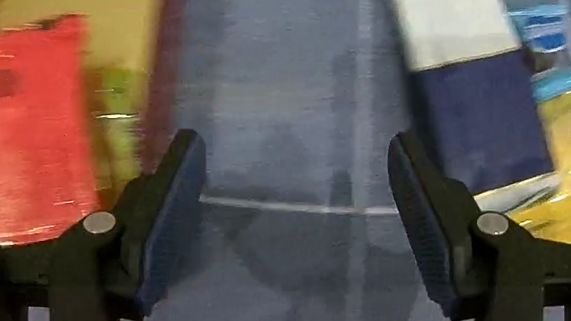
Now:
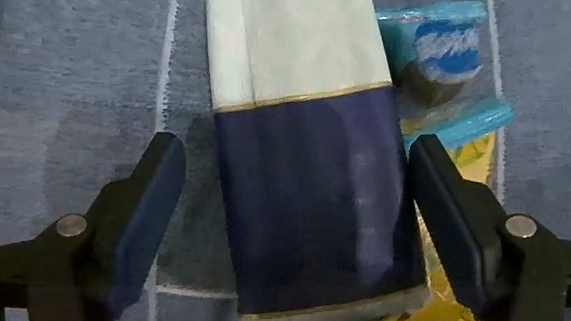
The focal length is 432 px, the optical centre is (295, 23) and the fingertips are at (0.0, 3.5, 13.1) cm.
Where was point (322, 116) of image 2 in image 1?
[483, 68]
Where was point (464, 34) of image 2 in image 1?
[554, 24]
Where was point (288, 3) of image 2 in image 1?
[451, 2]
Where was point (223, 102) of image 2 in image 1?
[420, 65]
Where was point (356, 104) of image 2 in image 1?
[501, 61]
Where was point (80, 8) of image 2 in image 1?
[291, 8]
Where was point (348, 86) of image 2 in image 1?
[495, 51]
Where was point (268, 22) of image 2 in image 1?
[442, 14]
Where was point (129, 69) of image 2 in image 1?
[336, 51]
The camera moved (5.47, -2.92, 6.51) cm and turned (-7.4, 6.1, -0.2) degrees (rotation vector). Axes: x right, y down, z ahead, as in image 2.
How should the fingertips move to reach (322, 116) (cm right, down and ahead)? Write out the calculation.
Match in image 1: (483, 68)
Lens distortion: too large to triangulate
Depth by eye: about 11.5 cm
Right of the camera = (x - centre x) * depth / focal length = (322 - 295) * 11.5 / 432 = 0.7 cm
Down from the camera = (y - centre y) * depth / focal length = (116 - 23) * 11.5 / 432 = 2.5 cm
Offset = (right, down, depth) - fingertips = (0.7, 2.5, 11.5) - (0.0, 3.5, 13.1) = (0.7, -1.0, -1.6) cm
Between the fingers? maybe
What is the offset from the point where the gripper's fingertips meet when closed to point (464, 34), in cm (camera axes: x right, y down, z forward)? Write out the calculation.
Match in image 1: (554, 24)
Lens distortion: significant, but it mostly cancels in the depth
Without the rotation = (554, 24) rotated by (7.4, -6.1, 0.2) degrees = (497, -30)
Disparity in y = -30 - 34 = -64 px
Pixels from centre = -30 - 23 = -53 px
Depth = (focal length * move down - pixels from centre * move ahead) / disparity = (432 * (-2.92) - (-53) * 6.51) / (-64) = (-1261.44 - (-345.03)) / (-64) = -916.41 / (-64) = 14.3 cm
Right of the camera: about 5.9 cm
Down from the camera: about 0.4 cm
Offset = (right, down, depth) - fingertips = (5.9, 0.4, 14.3) - (0.0, 3.5, 13.1) = (5.9, -3.1, 1.2) cm
Between the fingers? no
